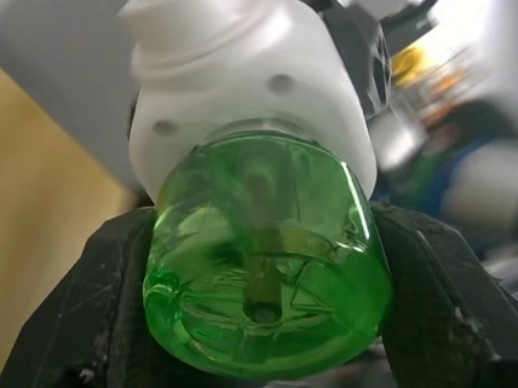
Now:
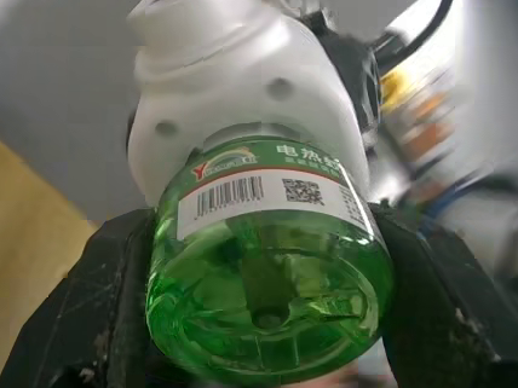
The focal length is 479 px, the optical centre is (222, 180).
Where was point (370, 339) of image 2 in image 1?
on the gripper
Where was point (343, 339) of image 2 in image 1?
on the gripper
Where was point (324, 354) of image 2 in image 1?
on the gripper
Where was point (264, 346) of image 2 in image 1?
on the gripper
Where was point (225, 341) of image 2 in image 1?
on the gripper
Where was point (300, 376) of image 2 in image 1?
on the gripper
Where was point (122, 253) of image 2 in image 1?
on the gripper
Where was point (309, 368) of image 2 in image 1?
on the gripper
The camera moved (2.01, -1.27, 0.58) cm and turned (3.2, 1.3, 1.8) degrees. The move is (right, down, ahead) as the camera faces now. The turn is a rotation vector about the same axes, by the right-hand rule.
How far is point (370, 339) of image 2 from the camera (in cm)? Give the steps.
Match in image 1: it moves with the camera, so can't triangulate
Estimated depth ~ 8.2 cm
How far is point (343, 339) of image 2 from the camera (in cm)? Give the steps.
Match in image 1: it moves with the camera, so can't triangulate
Estimated depth ~ 8.2 cm
